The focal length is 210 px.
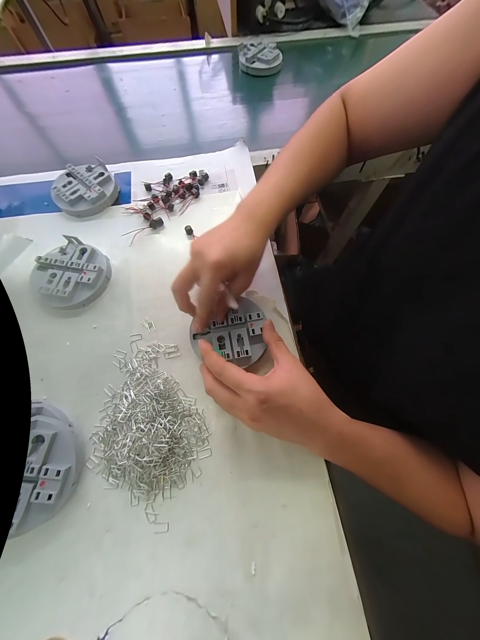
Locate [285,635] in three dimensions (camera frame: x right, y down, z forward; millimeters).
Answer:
(42, 288, 194)

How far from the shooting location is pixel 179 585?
206mm

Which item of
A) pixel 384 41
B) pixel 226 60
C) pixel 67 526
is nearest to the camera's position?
pixel 67 526

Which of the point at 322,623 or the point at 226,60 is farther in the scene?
the point at 226,60

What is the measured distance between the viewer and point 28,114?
653 millimetres

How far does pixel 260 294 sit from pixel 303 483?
234 millimetres

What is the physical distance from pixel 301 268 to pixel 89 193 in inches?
17.51

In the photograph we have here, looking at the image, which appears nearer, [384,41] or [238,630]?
[238,630]

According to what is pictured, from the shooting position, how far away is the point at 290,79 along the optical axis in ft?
2.108

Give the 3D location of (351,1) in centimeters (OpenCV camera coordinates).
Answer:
(28.4, -81.3, 54.2)

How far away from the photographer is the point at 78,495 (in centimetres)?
23.0

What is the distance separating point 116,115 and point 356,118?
784 millimetres

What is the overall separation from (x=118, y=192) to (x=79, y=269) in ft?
0.566

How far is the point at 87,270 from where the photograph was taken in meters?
0.298

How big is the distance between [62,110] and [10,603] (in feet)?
3.459

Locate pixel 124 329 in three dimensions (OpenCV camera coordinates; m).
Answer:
(-0.160, 0.013, 0.294)

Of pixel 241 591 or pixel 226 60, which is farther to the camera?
pixel 226 60

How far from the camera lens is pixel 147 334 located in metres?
0.293

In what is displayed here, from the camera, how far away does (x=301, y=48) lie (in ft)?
1.919

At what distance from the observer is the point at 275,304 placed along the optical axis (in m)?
0.304

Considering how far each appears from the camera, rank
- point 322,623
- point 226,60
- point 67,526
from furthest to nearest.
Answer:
point 226,60, point 67,526, point 322,623

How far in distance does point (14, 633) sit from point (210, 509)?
0.662 ft

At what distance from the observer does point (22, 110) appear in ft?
2.076
